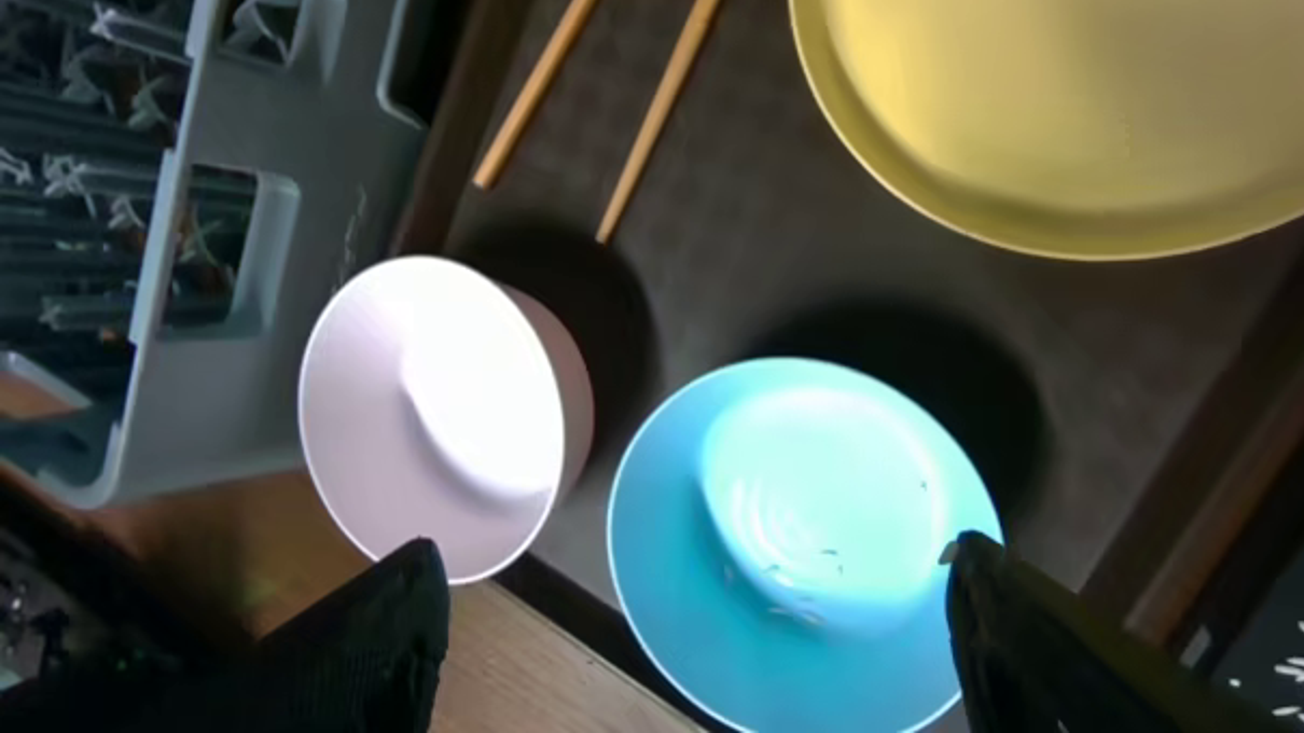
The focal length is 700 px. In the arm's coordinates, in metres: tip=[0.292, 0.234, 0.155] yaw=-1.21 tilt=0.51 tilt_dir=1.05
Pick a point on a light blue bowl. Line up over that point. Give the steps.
Light blue bowl: pixel (798, 488)
Where the gripper would land: (837, 428)
Error right in the picture ≈ -0.014 m
Error up in the picture ≈ -0.023 m
Picture right, in the arm's axes = (cos(yaw), sin(yaw)) = (cos(-1.21), sin(-1.21)) = (0.353, -0.936)
Picture up, in the arm's axes = (-sin(yaw), cos(yaw)) = (0.936, 0.353)
Move = error right × picture right + error up × picture up = -0.014 × (0.353, -0.936) + (-0.023) × (0.936, 0.353) = (-0.026, 0.005) m
New position = tip + move = (0.292, 0.234) + (-0.026, 0.005) = (0.266, 0.239) m
Distance to move = √((-0.026)² + 0.005²) = 0.026 m
Lined up before the move (within 0.02 m)? 0.026 ≥ 0.02, so no
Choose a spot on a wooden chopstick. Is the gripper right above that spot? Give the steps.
Wooden chopstick: pixel (682, 46)
Where the gripper would land: (837, 428)
Error right in the picture ≈ -0.058 m
Error up in the picture ≈ 0.136 m
Picture right, in the arm's axes = (cos(yaw), sin(yaw)) = (cos(-1.21), sin(-1.21)) = (0.353, -0.936)
Picture up, in the arm's axes = (-sin(yaw), cos(yaw)) = (0.936, 0.353)
Move = error right × picture right + error up × picture up = -0.058 × (0.353, -0.936) + 0.136 × (0.936, 0.353) = (0.107, 0.102) m
New position = tip + move = (0.292, 0.234) + (0.107, 0.102) = (0.399, 0.336) m
Distance to move = √(0.107² + 0.102²) = 0.148 m
Lined up (within 0.02 m)? 0.148 ≥ 0.02, so no
